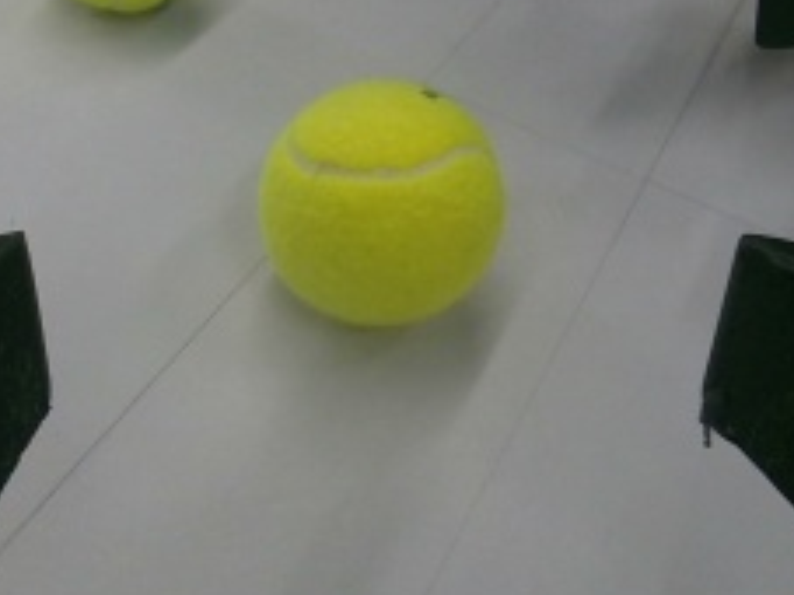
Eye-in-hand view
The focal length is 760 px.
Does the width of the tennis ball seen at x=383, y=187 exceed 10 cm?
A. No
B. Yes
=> A. No
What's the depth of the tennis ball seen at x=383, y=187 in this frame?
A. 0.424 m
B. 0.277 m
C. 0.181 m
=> C. 0.181 m
